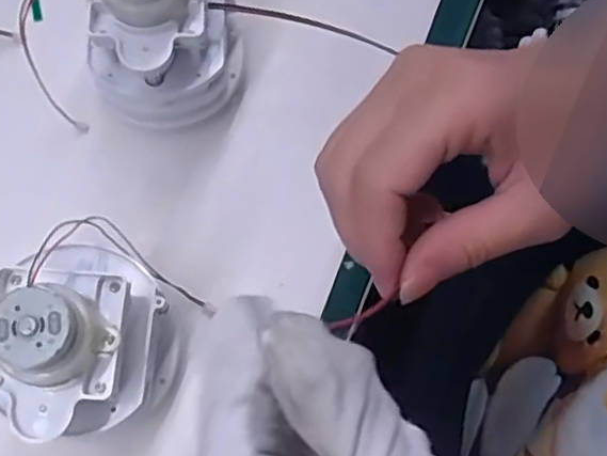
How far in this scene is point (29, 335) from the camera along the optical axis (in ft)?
0.645

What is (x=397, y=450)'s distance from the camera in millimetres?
163

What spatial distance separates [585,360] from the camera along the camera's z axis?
13.41 inches

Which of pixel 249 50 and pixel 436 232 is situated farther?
pixel 249 50

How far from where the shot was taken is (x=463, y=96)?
7.18 inches

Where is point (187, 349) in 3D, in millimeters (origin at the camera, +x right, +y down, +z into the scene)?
(-48, 50, 278)

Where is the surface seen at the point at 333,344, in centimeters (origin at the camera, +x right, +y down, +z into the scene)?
(0.7, 2.6, 15.4)

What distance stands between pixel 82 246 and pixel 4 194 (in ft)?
0.232

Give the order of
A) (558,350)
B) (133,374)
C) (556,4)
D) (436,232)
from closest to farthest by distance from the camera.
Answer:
(436,232) → (133,374) → (558,350) → (556,4)

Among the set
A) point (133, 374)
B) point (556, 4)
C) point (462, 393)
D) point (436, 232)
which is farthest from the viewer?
point (556, 4)

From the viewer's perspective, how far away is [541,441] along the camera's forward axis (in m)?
0.315

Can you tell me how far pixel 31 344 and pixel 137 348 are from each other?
0.054m

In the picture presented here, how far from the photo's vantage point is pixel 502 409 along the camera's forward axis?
1.168 ft

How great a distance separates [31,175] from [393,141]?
0.184 m

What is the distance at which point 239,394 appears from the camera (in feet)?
0.490

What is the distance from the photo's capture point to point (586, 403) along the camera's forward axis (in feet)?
0.995

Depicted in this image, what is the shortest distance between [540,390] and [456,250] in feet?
0.589

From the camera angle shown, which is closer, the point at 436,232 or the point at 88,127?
the point at 436,232

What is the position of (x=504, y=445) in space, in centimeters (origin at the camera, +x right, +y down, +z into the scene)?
(9.9, 10.7, 33.6)

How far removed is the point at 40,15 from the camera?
0.318 metres

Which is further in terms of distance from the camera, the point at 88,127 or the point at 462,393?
the point at 462,393

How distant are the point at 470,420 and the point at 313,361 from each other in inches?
10.85
